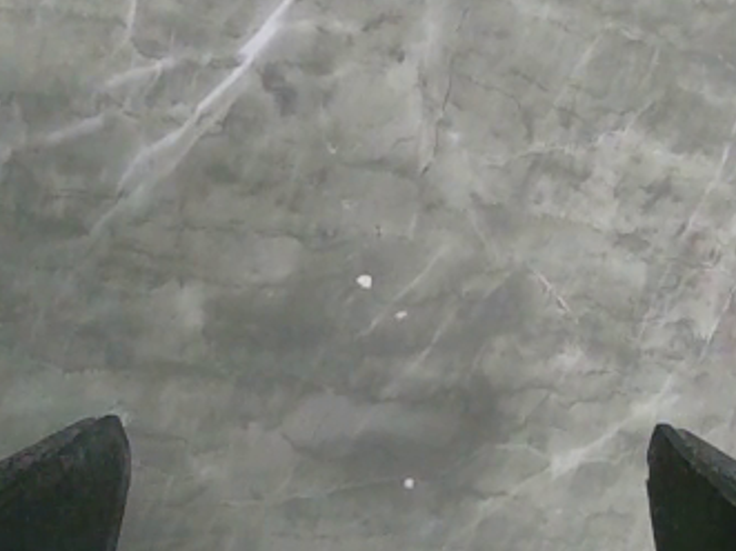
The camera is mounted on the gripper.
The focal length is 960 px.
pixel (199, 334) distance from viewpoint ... 6.7 in
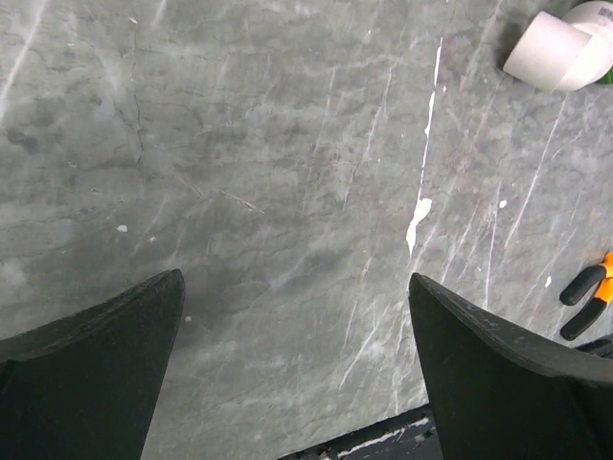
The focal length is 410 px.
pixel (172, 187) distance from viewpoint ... 5.9 in
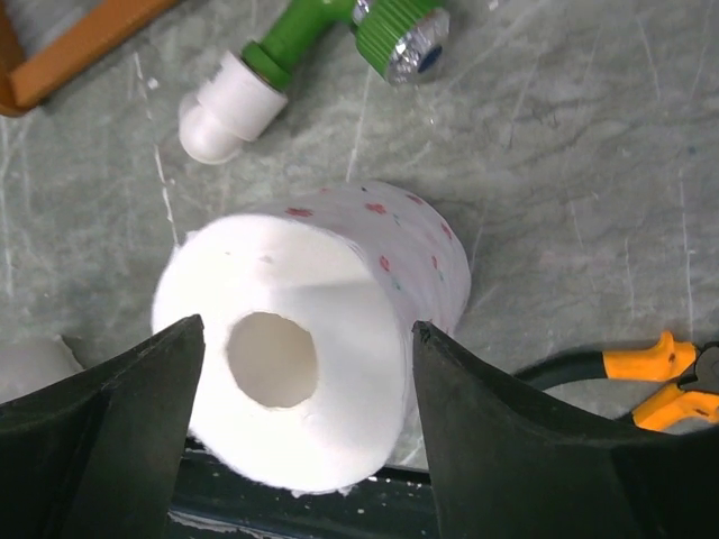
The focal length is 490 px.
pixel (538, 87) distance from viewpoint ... 9.0 in
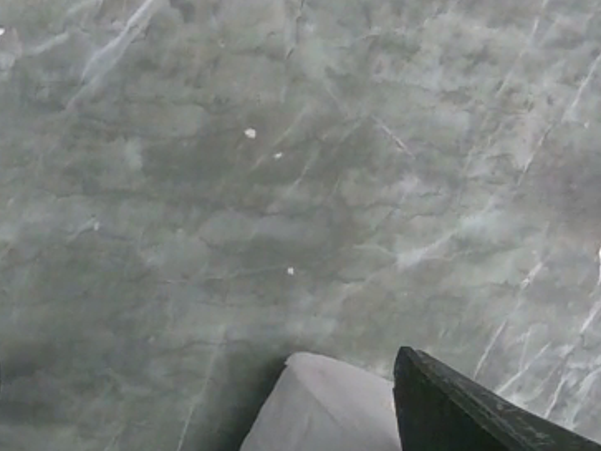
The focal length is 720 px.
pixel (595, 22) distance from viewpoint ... 9.7 in
